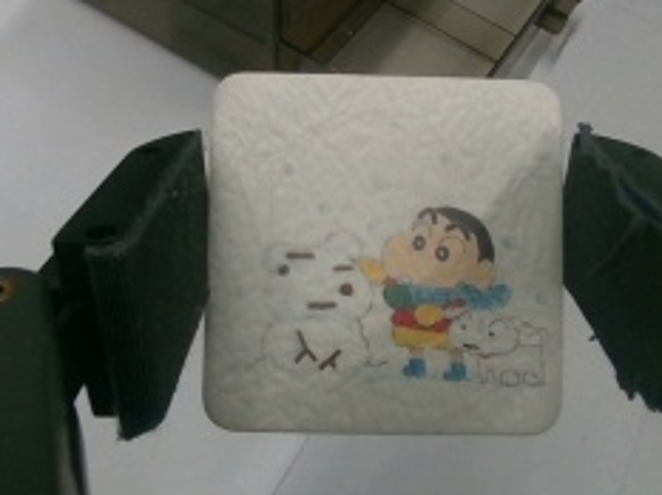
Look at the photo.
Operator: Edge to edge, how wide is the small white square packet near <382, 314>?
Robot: Just about 52 mm.
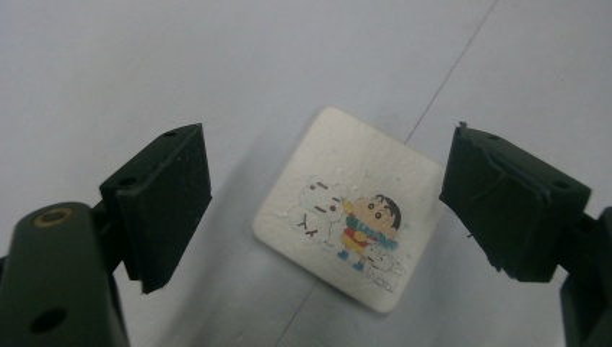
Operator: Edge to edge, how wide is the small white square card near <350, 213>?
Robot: Just about 57 mm.
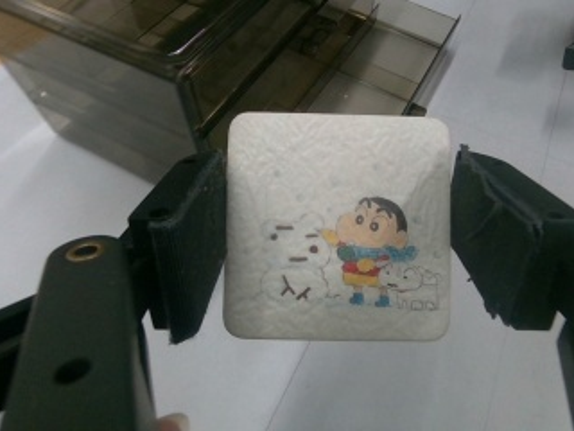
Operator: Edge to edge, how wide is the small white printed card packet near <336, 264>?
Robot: Just about 52 mm.
